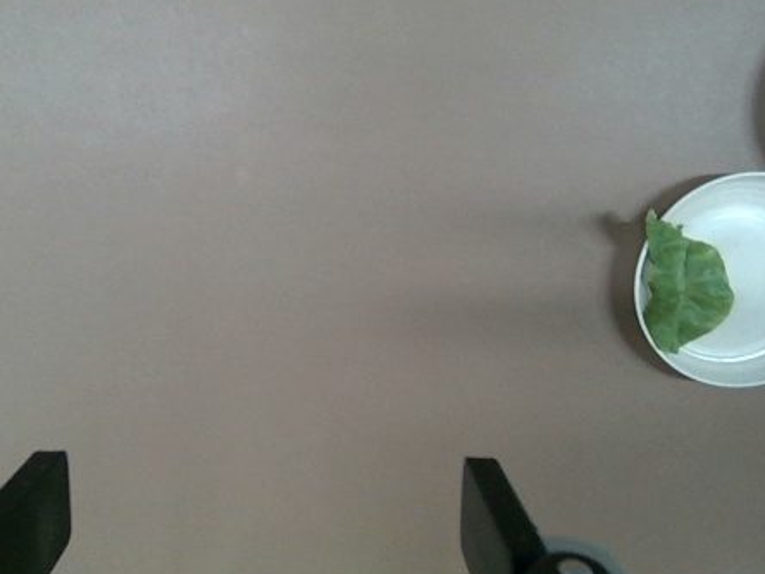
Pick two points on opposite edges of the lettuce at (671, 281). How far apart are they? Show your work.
True span ≈ 7.7 cm
Edges: (641, 281), (727, 281)
Apparent span = 727 - 641 = 86 px
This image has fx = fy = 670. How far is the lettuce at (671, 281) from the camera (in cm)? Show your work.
Distance from the camera = focal length × true span / apparent span = 670 × 7.7 / 86 = 60.0 cm
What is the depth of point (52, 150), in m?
0.631
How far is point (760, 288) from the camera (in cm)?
61.4
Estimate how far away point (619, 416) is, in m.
0.648
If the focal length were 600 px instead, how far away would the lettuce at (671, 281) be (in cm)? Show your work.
Distance from the camera = focal length × true span / apparent span = 600 × 7.7 / 86 = 53.7 cm
